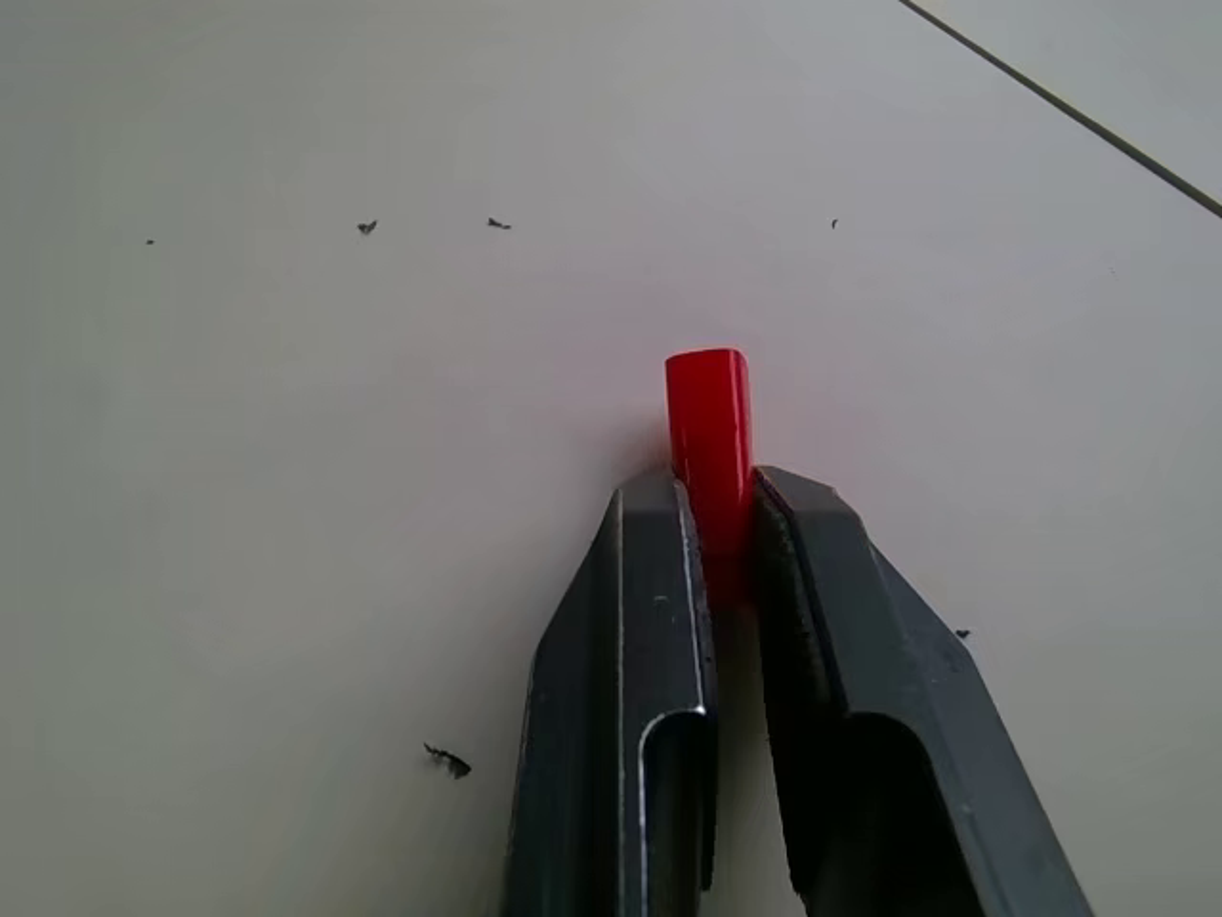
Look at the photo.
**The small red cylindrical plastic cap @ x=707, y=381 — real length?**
2.9 cm

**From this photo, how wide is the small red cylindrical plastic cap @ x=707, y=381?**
1.0 cm

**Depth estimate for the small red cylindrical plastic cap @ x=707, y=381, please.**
10.0 cm

